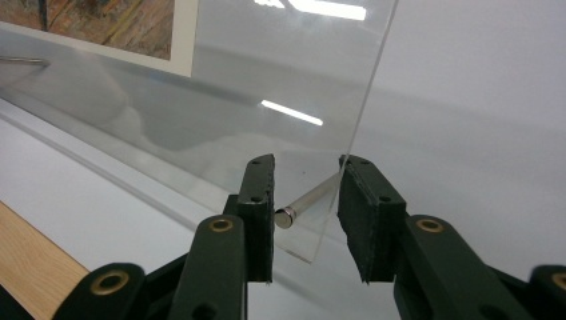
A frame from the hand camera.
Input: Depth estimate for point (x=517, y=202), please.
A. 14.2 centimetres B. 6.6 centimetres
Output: A.
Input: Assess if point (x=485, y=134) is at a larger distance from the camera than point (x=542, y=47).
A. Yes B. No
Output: B.
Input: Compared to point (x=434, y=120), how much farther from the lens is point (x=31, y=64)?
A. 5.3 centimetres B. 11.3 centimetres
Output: B.
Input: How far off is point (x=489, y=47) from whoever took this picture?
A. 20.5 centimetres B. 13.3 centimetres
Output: A.
